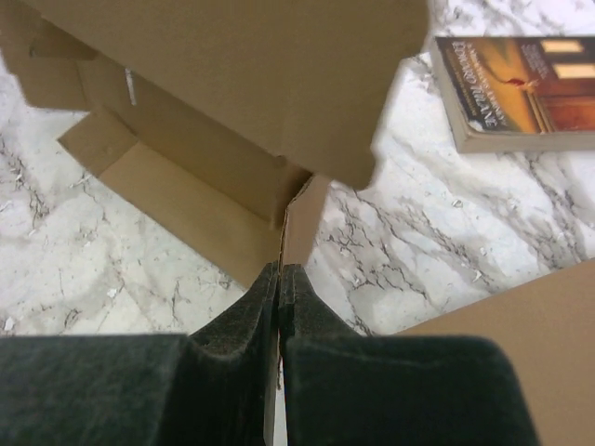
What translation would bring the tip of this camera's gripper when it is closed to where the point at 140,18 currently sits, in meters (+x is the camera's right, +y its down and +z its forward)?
(-0.062, -0.108, 0.009)

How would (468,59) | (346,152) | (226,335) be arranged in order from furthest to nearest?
(468,59) > (346,152) > (226,335)

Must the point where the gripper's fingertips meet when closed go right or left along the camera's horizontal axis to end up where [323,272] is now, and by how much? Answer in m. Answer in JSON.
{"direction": "right", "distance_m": 0.024}

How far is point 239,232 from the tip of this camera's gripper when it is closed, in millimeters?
119

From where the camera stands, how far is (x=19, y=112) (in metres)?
0.318

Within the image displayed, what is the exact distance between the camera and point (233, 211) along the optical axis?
0.268m

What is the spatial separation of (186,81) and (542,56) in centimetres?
34.4

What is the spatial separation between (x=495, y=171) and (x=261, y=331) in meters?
0.287

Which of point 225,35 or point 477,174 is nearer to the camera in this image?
point 225,35

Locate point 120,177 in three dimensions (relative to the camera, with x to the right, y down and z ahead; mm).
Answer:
(-141, -37, 287)

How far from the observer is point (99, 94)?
275 mm

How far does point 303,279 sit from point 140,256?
184mm

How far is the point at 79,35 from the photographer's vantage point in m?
0.195

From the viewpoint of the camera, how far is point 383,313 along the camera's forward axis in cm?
25.0

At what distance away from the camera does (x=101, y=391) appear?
3.1 cm

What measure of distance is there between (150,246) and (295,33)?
0.676 feet

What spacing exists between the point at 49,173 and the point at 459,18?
16.61 inches

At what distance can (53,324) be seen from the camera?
243 mm

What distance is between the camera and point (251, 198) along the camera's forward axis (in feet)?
0.830

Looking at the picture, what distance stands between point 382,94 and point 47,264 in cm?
26.8

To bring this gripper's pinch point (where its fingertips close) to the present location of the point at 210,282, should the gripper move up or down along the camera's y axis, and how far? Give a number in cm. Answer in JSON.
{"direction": "down", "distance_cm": 2.2}

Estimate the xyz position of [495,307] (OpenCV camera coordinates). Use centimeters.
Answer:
(11.9, 5.0, 22.1)

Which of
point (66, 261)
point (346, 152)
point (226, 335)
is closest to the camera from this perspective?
point (226, 335)

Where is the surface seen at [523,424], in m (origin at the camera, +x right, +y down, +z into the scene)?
(0.019, 0.016, 0.030)

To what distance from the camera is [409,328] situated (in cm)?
23.1

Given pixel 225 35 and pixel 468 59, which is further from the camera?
pixel 468 59

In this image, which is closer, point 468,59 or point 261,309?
point 261,309
